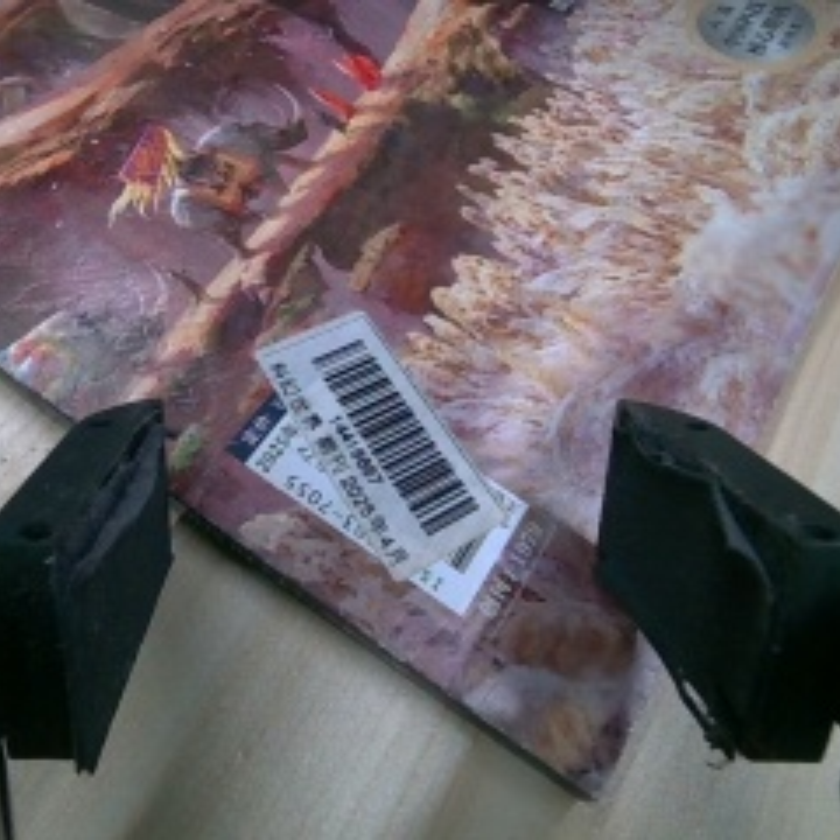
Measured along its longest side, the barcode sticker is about 40 millimeters.
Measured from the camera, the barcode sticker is 111 millimeters away.
